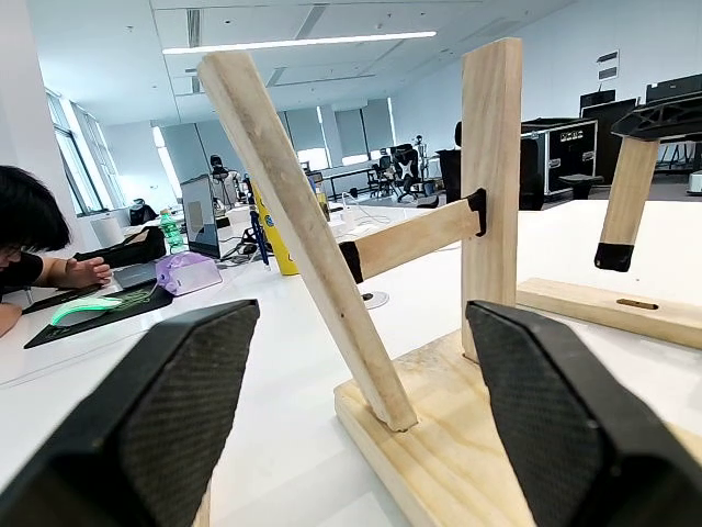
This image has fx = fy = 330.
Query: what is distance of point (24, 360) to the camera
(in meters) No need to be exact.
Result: It's about 0.51 meters away.
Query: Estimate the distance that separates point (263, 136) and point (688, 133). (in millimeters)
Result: Straight line: 300 millimeters.
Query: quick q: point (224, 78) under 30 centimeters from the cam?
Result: yes
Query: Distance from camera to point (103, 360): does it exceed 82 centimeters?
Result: no
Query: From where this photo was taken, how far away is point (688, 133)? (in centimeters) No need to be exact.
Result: Point (688, 133) sits about 24 centimeters away.
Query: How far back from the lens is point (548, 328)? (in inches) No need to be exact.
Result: Somewhere near 3 inches.
